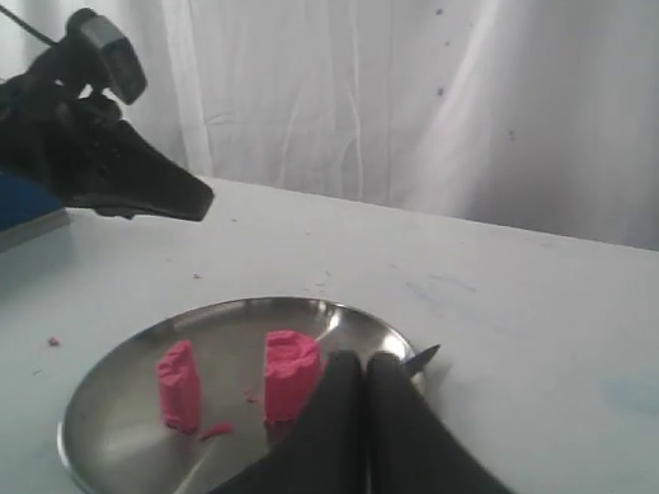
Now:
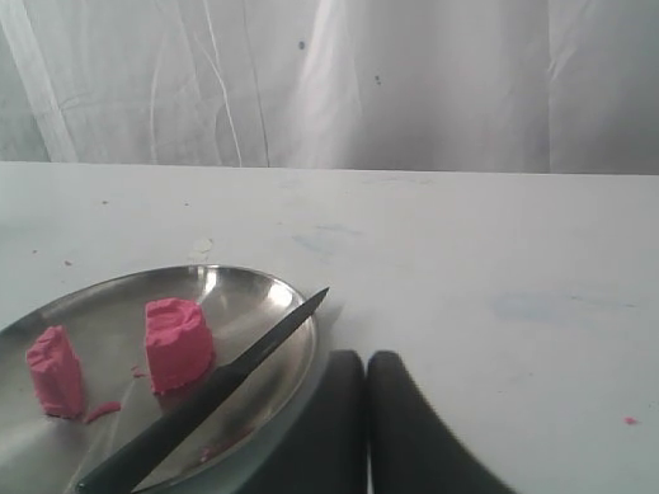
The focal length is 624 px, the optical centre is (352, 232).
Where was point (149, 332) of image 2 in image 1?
[267, 361]
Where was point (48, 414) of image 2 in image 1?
[167, 424]
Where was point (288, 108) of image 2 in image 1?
[417, 150]
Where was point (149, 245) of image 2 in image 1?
[271, 270]
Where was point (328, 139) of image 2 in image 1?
[451, 185]
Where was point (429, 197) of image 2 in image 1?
[551, 263]
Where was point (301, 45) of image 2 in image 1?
[440, 91]
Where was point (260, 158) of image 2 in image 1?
[381, 194]
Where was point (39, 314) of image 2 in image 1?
[171, 324]
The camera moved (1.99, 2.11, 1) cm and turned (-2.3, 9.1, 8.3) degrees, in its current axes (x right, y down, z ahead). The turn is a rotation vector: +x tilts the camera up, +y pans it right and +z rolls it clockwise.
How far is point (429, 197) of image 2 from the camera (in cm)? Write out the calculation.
Match in image 1: (551, 263)
Lens distortion: small
Corrected for the turn = (551, 263) rotated by (2.3, -9.1, -8.3) degrees = (447, 216)
Shift in y = 216 - 197 = 19 px
Pixels from centre = 216 - 232 = -16 px
Depth = (focal length * move down - pixels from centre * move ahead) / shift = (624 * 2.11 - (-16) * 1) / 19 = (1316.64 - (-16)) / 19 = 1332.64 / 19 = 70.1 cm
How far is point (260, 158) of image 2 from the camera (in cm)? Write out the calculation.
Match in image 1: (381, 194)
Lens distortion: small
Corrected for the turn = (381, 194) rotated by (2.3, -9.1, -8.3) degrees = (274, 172)
Shift in x = 274 - 260 = 14 px
Pixels from centre = 274 - 352 = -78 px
Depth = (focal length * move right - pixels from centre * move ahead) / shift = (624 * 1.99 - (-78) * 1) / 14 = (1241.76 - (-78)) / 14 = 1319.76 / 14 = 94.3 cm
